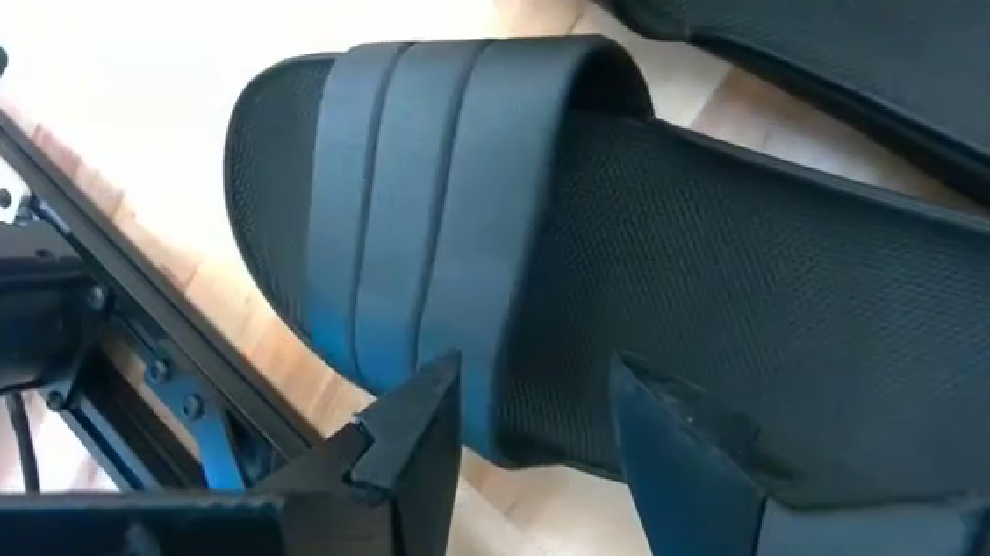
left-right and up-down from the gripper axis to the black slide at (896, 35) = Right 0.075 meters / up 0.062 meters
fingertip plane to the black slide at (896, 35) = 0.031 meters
